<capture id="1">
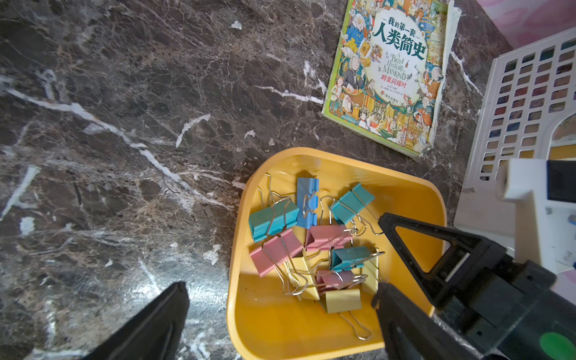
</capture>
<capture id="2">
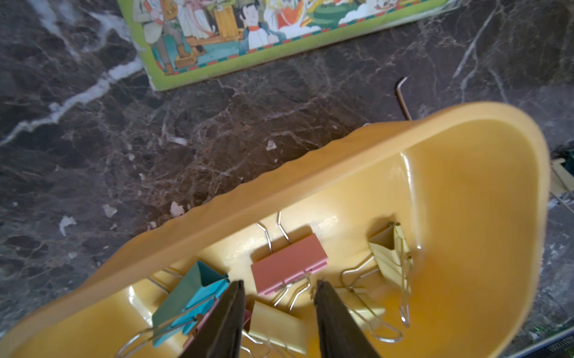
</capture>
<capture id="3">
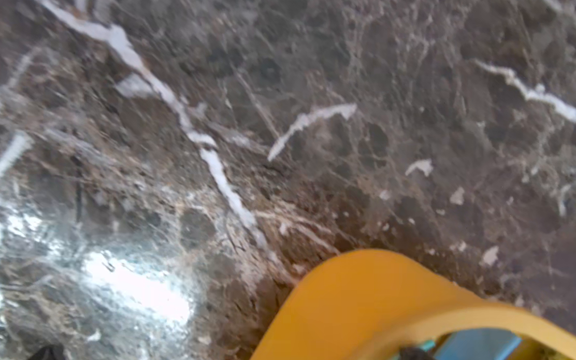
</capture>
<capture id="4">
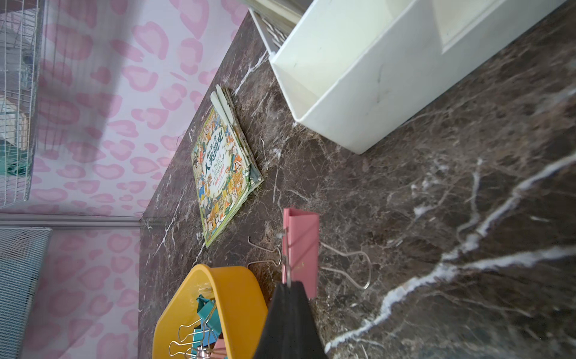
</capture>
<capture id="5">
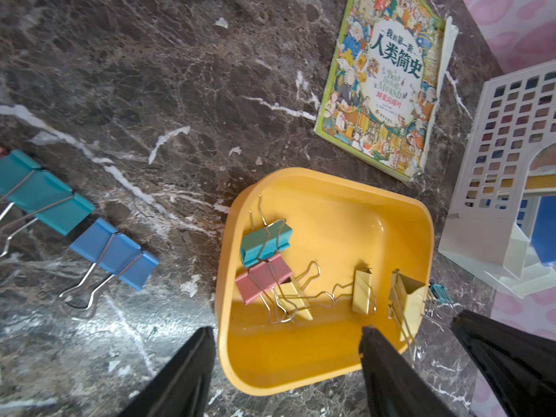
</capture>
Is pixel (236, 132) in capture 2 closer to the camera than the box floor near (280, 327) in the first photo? Yep.
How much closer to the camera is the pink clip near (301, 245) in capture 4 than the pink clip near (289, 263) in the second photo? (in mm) 45 mm.
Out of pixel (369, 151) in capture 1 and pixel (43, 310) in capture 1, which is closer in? Pixel (43, 310) in capture 1.
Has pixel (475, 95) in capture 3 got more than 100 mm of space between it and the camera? Yep.
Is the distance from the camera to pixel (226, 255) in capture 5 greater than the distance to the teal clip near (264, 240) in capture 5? Nope.
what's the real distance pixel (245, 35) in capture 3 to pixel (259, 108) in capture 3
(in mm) 27 mm.
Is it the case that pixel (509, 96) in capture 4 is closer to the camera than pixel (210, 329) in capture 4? Yep.
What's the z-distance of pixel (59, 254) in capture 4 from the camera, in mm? 625 mm.
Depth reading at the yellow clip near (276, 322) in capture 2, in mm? 149 mm.
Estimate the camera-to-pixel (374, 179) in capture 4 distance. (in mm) 180 mm.
